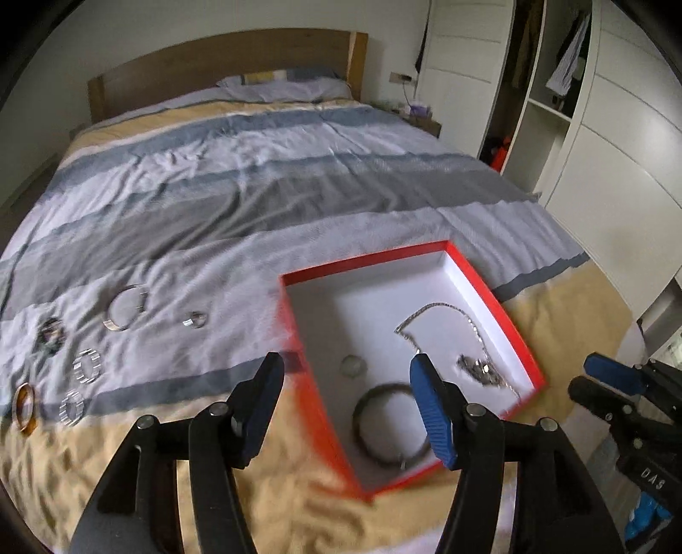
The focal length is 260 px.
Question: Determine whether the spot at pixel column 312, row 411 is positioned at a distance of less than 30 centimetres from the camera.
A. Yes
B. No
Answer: A

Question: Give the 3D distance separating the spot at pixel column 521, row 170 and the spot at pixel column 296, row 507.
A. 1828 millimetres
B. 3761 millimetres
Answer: A

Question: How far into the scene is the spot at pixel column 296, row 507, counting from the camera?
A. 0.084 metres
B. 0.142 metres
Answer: B

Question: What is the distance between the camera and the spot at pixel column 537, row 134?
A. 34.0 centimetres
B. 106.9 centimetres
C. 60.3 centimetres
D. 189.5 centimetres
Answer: B

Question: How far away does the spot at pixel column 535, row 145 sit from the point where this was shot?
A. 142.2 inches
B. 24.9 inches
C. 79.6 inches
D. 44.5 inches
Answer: D

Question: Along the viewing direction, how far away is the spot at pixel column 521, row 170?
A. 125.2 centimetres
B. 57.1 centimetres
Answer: A

